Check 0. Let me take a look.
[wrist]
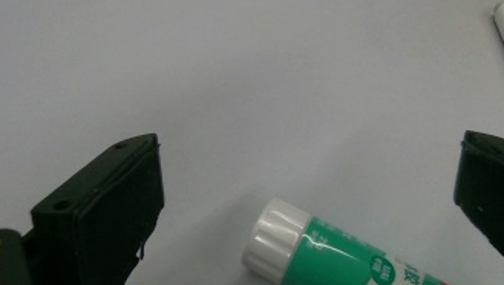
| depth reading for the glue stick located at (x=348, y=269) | 9.9cm. |
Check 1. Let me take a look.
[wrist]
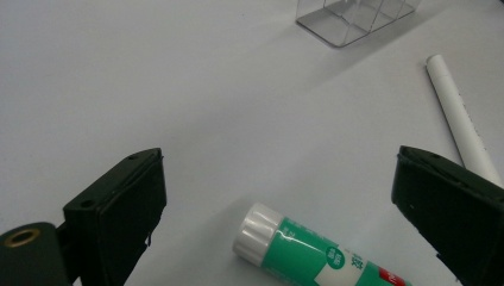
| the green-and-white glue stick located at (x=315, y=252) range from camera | 10.5cm. |
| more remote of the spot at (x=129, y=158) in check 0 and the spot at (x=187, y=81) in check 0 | The spot at (x=187, y=81) in check 0. |
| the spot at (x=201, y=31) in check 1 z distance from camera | 24.0cm. |
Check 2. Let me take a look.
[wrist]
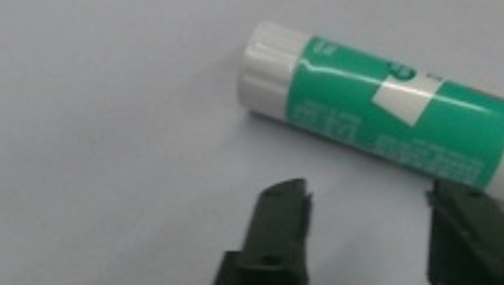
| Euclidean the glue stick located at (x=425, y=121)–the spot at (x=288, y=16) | 7.2cm. |
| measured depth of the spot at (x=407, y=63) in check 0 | 17.8cm. |
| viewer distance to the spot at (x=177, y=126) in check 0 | 15.8cm. |
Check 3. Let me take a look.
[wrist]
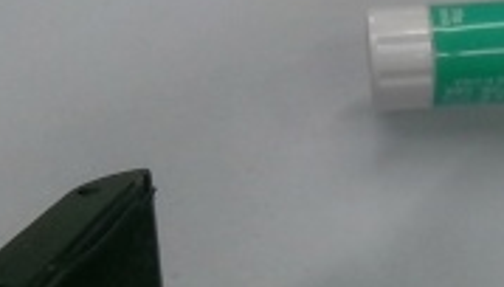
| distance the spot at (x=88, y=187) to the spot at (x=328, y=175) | 7.8cm. |
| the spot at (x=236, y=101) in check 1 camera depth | 18.9cm. |
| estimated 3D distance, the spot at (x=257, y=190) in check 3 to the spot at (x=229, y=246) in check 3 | 1.7cm. |
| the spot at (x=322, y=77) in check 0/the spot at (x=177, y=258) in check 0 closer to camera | The spot at (x=177, y=258) in check 0. |
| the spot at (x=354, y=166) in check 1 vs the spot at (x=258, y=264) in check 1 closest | The spot at (x=258, y=264) in check 1. |
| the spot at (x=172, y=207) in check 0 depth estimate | 13.8cm. |
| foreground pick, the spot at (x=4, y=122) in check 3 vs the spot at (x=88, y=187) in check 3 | The spot at (x=88, y=187) in check 3. |
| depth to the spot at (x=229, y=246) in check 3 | 15.2cm. |
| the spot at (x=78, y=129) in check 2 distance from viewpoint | 15.9cm. |
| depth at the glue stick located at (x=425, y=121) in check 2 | 12.9cm. |
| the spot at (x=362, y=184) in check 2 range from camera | 14.5cm. |
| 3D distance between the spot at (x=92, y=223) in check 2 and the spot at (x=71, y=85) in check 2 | 4.8cm. |
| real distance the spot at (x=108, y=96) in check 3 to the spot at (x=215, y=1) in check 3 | 4.6cm. |
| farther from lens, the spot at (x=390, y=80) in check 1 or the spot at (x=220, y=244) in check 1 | The spot at (x=390, y=80) in check 1. |
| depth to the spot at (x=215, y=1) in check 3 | 19.8cm. |
